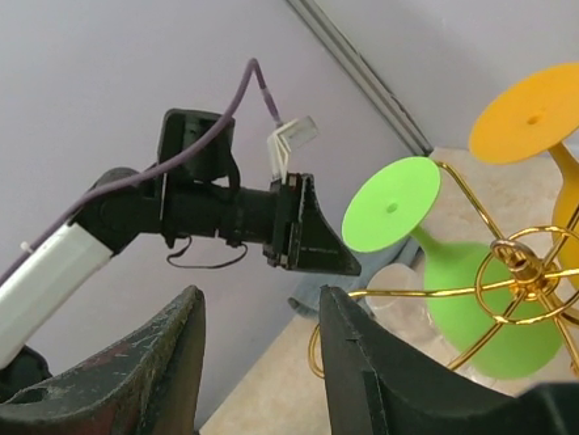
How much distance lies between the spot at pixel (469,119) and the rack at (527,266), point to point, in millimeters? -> roughly 694 mm
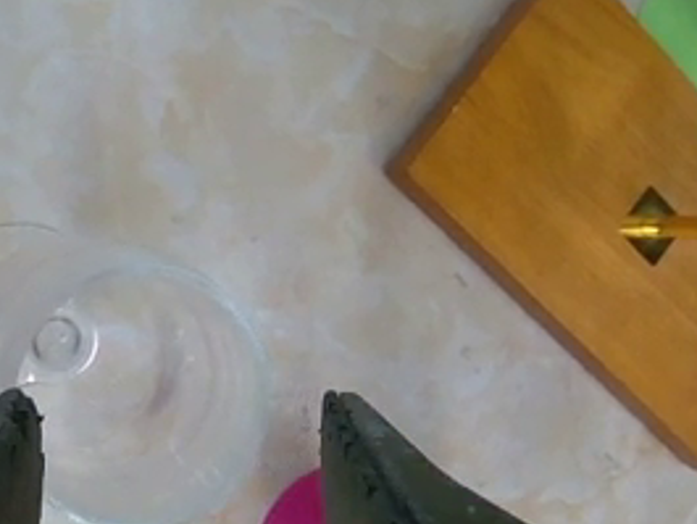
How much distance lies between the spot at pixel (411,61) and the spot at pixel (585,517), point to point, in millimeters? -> roughly 218 mm
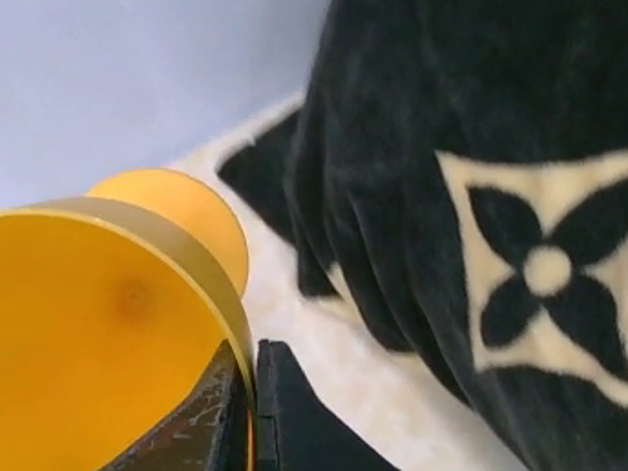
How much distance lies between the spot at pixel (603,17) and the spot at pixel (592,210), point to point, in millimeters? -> roughly 78 mm
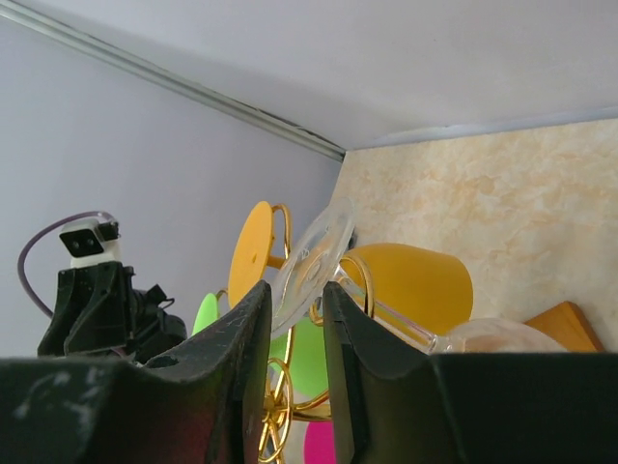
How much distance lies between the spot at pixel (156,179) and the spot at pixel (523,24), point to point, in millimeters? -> roughly 741 mm
